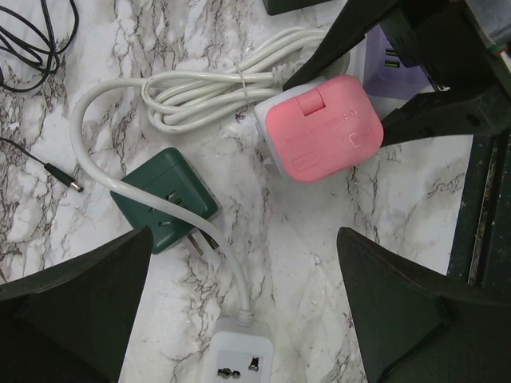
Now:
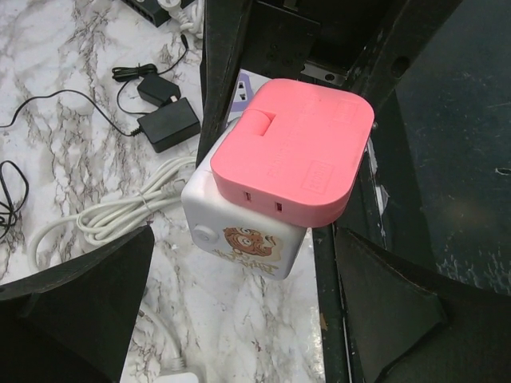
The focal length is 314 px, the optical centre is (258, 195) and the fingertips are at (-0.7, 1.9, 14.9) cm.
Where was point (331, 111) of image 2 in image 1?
out of view
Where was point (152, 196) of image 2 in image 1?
[254, 79]
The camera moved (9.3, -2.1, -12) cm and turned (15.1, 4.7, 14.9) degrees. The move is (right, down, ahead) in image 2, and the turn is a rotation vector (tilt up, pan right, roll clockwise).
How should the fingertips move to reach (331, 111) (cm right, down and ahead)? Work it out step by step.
In image 1: out of view, so can't triangulate
Depth ≈ 13.3 cm
Right of the camera = (x - centre x) · depth / focal length = (331 - 258) · 13.3 / 314 = 3.1 cm
Down from the camera = (y - centre y) · depth / focal length = (111 - 195) · 13.3 / 314 = -3.6 cm
From the fingertips = (right, down, depth) - fingertips = (3.1, -3.6, 13.3) - (-0.7, 1.9, 14.9) = (3.8, -5.5, -1.6) cm
Would the fingertips close on that exact spot? no
